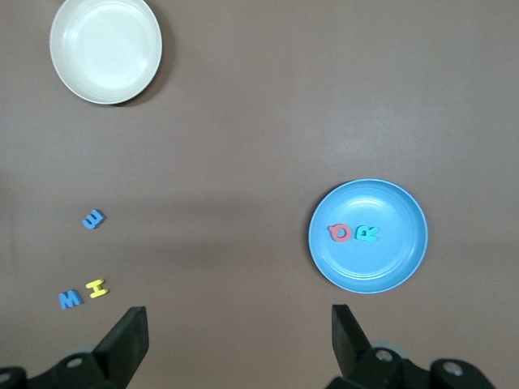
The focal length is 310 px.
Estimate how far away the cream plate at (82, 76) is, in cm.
55.3
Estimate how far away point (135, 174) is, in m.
0.574
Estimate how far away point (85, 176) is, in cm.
58.2
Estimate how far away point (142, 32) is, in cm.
54.5
